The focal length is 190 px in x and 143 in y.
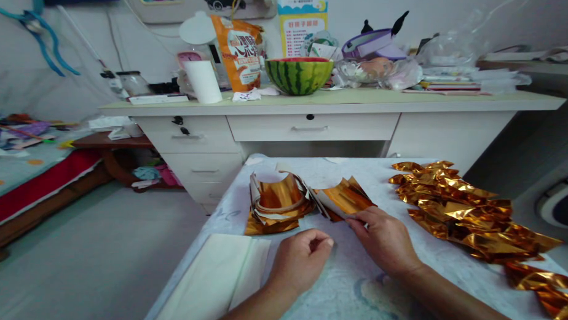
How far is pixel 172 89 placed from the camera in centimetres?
75.2

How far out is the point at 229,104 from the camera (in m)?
0.574

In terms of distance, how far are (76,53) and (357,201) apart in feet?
5.397

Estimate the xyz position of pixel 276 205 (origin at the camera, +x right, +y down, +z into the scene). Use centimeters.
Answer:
(-1.3, 11.3, 36.0)

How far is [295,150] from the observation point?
3.580ft

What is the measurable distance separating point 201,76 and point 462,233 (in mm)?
733

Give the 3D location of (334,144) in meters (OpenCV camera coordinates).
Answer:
(0.284, -0.114, 1.050)

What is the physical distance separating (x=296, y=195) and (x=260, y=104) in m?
0.366

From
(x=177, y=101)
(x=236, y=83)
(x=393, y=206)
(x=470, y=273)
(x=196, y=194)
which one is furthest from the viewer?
(x=196, y=194)

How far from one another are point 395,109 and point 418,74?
0.716ft

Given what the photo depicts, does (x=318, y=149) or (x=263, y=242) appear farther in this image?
(x=318, y=149)

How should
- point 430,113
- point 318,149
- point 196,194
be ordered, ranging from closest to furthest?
point 430,113
point 196,194
point 318,149

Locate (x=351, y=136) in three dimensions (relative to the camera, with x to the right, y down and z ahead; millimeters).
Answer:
(213, -98, 583)

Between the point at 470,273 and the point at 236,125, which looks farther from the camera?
the point at 236,125

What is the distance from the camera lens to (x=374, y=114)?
52.5 cm

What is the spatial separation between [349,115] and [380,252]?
1.458ft

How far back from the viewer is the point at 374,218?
0.275 meters

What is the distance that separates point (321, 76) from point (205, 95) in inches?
13.11

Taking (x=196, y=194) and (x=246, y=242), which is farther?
(x=196, y=194)

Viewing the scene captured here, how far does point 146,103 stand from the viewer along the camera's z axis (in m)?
0.591

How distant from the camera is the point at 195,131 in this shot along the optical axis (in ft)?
2.078

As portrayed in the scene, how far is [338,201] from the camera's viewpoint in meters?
0.395

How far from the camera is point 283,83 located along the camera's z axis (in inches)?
21.65
